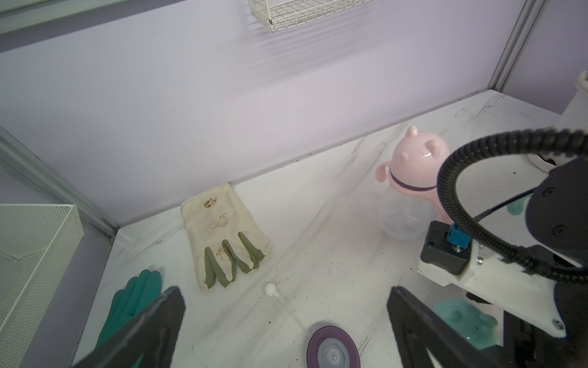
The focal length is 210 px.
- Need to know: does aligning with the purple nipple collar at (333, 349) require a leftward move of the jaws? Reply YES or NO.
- NO
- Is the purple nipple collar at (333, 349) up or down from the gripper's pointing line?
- Shift down.
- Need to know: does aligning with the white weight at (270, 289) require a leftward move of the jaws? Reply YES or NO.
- YES
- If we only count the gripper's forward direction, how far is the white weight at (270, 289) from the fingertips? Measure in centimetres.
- That'd be 16.6 cm.
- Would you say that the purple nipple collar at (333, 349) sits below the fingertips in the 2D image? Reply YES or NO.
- YES.
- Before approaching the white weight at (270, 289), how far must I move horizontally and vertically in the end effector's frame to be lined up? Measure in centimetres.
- It's 3.1 cm left and 21.4 cm down.
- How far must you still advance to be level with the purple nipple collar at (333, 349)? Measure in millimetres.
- 82 mm or so.
